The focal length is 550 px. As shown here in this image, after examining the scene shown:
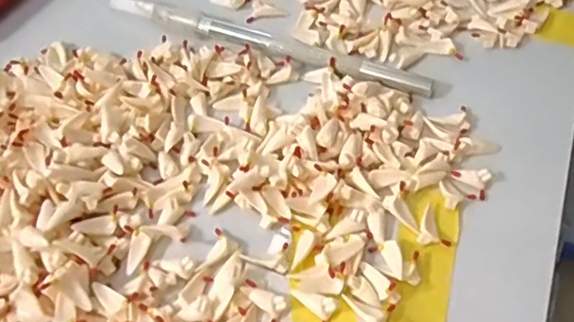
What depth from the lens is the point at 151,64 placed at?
225 mm

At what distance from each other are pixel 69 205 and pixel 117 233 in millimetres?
19

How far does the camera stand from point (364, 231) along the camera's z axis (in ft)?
0.62

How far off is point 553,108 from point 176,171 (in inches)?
5.86

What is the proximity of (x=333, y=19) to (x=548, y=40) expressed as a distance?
91 mm

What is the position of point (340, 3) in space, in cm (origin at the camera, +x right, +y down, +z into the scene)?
(2.5, -7.2, 25.0)

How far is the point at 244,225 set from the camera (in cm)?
19.5

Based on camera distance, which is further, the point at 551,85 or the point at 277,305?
the point at 551,85

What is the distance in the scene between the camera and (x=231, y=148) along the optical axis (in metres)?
0.21

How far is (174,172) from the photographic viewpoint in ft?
0.67

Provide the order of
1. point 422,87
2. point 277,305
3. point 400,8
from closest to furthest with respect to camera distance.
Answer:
point 277,305 → point 422,87 → point 400,8

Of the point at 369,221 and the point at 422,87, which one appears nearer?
the point at 369,221

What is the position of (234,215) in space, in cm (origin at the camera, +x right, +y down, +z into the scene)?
(-1.9, 2.0, 19.6)

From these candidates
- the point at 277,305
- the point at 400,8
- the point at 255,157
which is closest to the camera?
the point at 277,305

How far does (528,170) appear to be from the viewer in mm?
201

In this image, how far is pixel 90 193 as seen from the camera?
0.19 meters

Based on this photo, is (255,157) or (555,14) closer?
(255,157)

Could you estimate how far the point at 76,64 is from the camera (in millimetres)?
229

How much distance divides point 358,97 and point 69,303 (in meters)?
0.12

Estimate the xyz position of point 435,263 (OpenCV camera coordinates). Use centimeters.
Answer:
(5.0, 3.5, 18.4)

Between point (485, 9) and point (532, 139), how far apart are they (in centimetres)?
6.9

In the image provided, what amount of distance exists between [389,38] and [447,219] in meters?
0.09

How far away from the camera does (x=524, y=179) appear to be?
0.20 meters
